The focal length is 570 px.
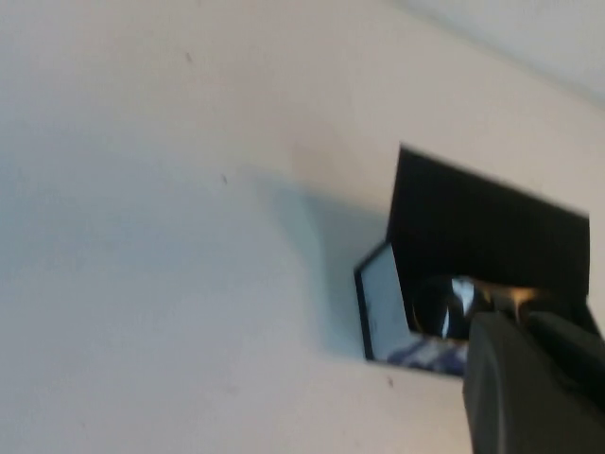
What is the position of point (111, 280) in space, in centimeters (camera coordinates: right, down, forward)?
(-9.9, 2.4, 30.1)

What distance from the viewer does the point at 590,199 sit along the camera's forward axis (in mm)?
555

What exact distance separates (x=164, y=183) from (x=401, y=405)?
0.194m

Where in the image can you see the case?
(382, 306)

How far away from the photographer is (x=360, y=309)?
0.350 metres

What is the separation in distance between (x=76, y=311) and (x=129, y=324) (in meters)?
0.026

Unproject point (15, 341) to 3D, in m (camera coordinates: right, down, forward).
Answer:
(-0.128, 0.049, 0.261)

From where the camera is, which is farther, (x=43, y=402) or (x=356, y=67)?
(x=356, y=67)

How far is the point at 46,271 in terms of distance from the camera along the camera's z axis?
0.289 metres

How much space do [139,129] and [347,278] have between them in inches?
6.65

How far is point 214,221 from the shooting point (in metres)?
0.355

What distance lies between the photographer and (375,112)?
508 millimetres

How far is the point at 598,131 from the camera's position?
680 mm

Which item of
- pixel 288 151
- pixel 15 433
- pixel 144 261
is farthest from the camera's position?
pixel 288 151

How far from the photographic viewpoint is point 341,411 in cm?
30.4

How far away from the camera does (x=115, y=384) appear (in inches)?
10.57

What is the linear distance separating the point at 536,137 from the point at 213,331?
1.425 ft

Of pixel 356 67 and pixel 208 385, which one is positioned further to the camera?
pixel 356 67
